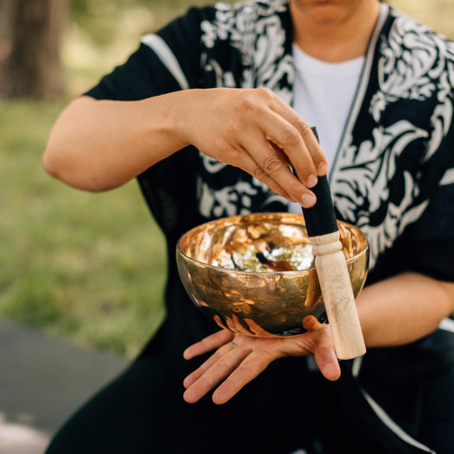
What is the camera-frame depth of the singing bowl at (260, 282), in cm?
68.8
